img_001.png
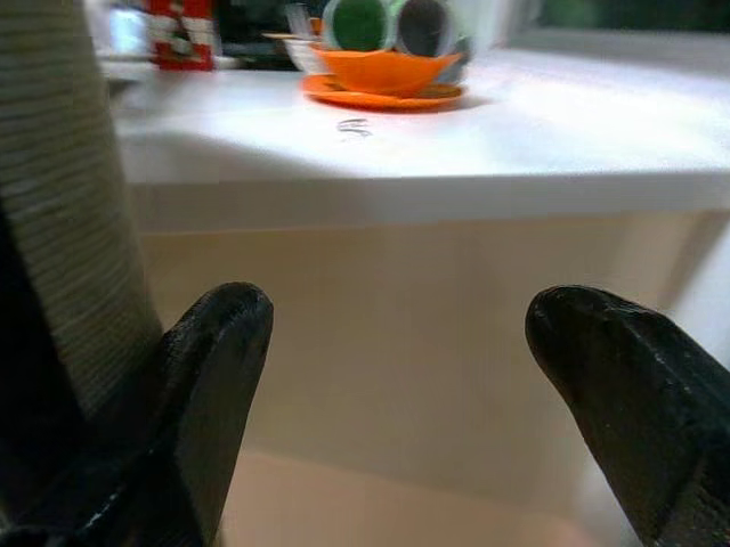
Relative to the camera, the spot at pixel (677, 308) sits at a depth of 38.7 centimetres.
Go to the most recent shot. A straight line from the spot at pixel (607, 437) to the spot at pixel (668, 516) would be 1.4 centimetres long.
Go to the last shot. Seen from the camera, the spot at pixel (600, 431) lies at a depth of 7.9 centimetres.
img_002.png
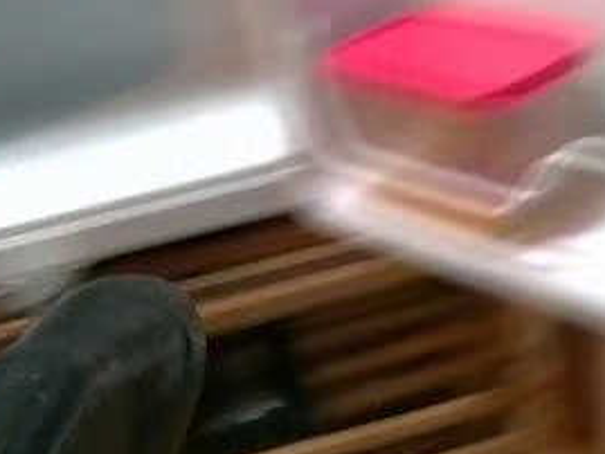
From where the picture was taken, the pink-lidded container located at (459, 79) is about 30.2 centimetres away.
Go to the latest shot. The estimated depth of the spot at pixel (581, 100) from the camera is 32.0 centimetres.
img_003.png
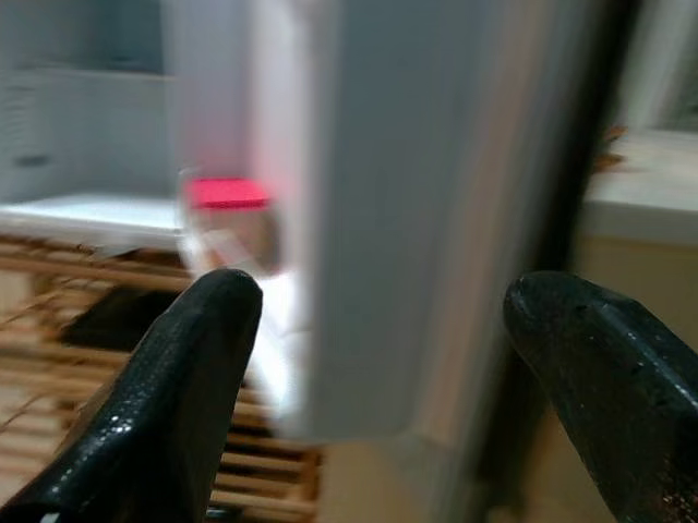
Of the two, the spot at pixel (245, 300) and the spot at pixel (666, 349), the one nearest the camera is the spot at pixel (666, 349).
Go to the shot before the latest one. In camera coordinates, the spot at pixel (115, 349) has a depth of 8.0 centimetres.
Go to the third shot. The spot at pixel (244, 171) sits 41.2 centimetres from the camera.
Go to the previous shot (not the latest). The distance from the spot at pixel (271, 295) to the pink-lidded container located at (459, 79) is 18.0 centimetres.
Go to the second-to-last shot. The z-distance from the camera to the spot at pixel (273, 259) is 45.6 centimetres.
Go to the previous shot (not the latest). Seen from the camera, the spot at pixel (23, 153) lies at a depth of 54.7 centimetres.
